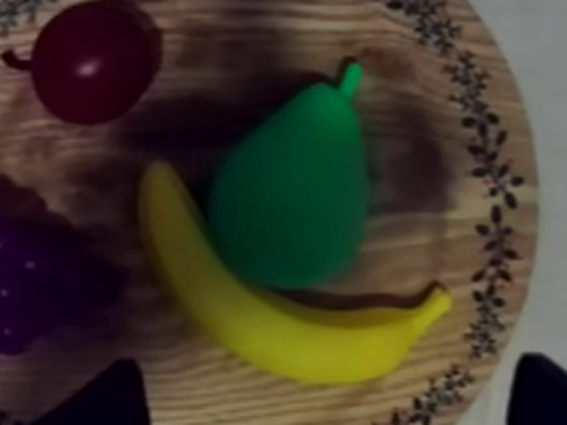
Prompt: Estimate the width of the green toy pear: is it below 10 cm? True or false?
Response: true

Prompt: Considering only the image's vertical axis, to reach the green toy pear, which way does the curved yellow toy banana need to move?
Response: up

